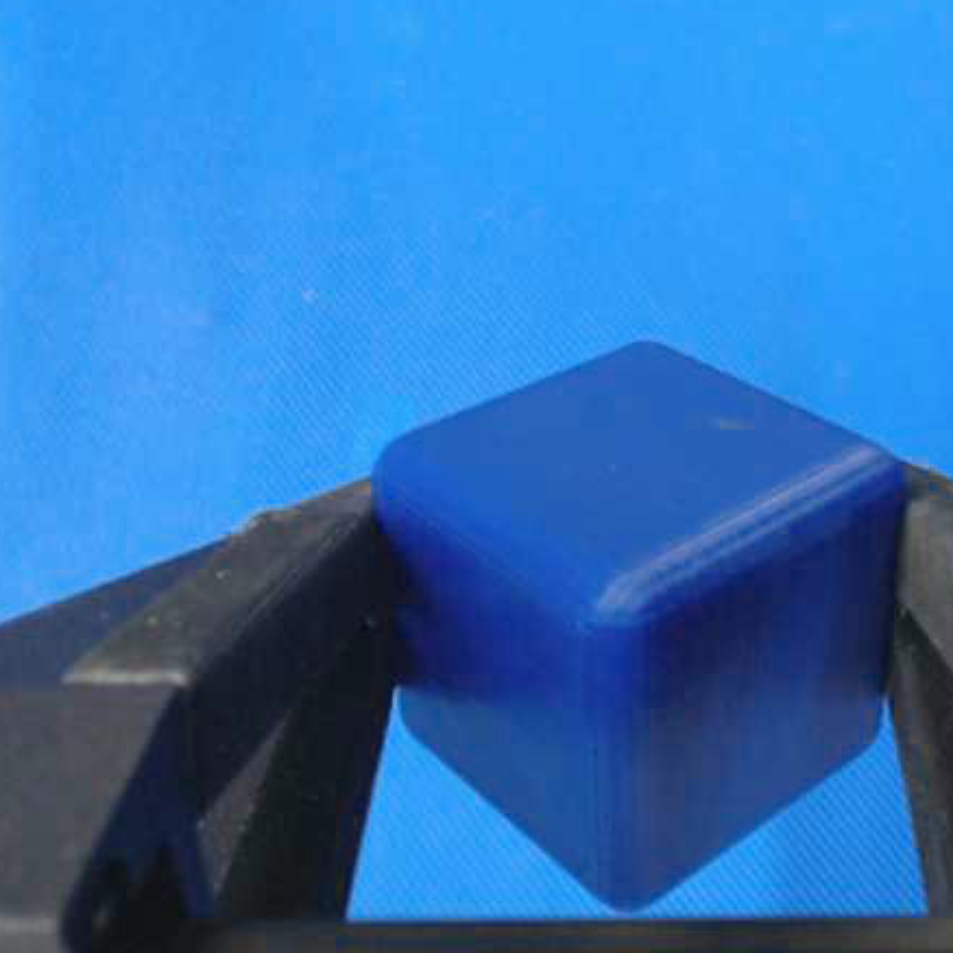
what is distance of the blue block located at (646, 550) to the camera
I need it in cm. 11.9 cm.
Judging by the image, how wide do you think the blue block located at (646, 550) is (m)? 0.055 m.
